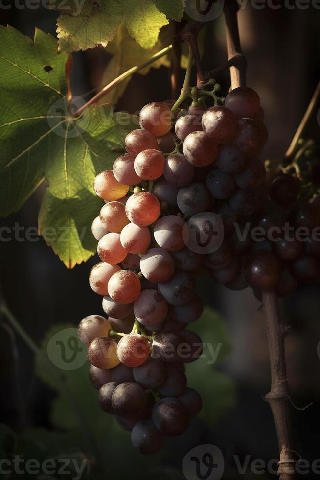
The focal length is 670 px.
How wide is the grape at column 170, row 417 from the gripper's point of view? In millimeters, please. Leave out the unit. 19
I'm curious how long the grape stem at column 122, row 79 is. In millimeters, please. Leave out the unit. 63
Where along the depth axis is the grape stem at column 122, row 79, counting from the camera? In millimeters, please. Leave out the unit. 357
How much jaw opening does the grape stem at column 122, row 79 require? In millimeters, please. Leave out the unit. 3
